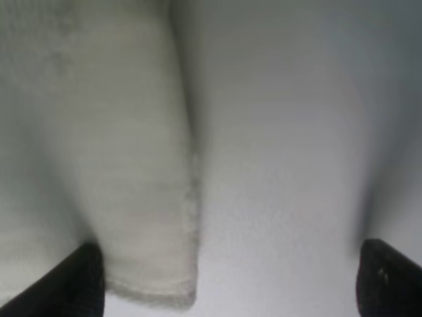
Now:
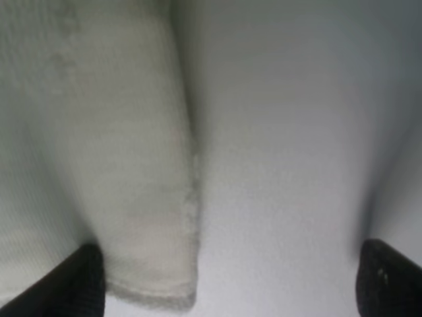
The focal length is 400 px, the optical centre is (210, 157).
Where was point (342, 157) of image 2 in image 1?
[340, 156]
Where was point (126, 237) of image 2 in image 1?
[125, 237]
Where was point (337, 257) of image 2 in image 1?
[337, 257]
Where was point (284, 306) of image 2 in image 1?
[284, 307]
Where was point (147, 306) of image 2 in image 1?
[146, 307]
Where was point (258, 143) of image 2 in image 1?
[256, 143]
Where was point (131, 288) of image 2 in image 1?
[130, 289]
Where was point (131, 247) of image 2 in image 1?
[130, 247]
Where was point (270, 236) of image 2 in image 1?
[268, 236]
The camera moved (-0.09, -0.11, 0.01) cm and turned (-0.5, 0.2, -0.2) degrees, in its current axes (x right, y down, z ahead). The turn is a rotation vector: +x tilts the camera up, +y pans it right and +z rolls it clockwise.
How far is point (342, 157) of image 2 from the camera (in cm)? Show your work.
In image 1: (340, 156)
Lens distortion: small
Without the rotation = (340, 156) rotated by (0.5, -0.2, 0.2) degrees = (338, 153)
Parallax in x = 338 - 342 = -4 px, too small to triangulate
Depth by eye ≈ 10.7 cm
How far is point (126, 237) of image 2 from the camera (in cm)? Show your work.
In image 1: (125, 237)
Lens distortion: small
Without the rotation = (125, 237) rotated by (0.5, -0.2, 0.2) degrees = (123, 233)
Parallax in y = 233 - 237 = -4 px, too small to triangulate
Depth by eye ≈ 11.9 cm
